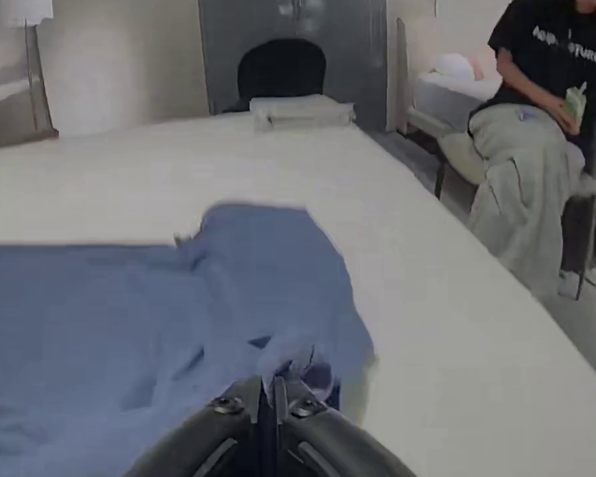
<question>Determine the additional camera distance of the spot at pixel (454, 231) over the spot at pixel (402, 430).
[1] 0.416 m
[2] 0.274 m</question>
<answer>[2] 0.274 m</answer>
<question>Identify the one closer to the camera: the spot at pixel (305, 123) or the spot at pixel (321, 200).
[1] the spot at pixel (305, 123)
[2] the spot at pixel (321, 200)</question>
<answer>[2] the spot at pixel (321, 200)</answer>
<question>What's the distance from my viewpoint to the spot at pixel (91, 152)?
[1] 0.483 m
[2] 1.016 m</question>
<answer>[2] 1.016 m</answer>
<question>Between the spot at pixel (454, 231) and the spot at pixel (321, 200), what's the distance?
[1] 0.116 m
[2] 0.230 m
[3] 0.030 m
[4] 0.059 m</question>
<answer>[2] 0.230 m</answer>
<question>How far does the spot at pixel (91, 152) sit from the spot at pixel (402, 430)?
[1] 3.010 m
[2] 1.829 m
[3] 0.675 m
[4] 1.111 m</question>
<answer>[4] 1.111 m</answer>
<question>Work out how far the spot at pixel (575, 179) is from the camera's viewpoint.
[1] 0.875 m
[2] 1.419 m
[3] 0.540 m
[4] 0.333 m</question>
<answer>[1] 0.875 m</answer>
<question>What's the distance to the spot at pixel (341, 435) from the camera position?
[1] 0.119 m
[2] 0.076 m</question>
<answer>[2] 0.076 m</answer>
